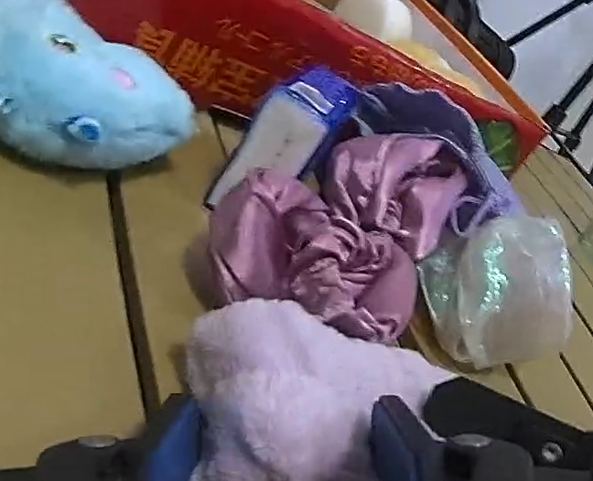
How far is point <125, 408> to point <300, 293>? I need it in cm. 6 centimetres
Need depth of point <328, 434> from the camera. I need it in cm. Looks like 15 centimetres.
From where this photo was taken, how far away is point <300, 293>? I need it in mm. Approximately 201 millimetres.
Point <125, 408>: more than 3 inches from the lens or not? yes
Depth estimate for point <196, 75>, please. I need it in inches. Looks like 12 inches.
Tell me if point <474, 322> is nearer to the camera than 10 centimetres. no
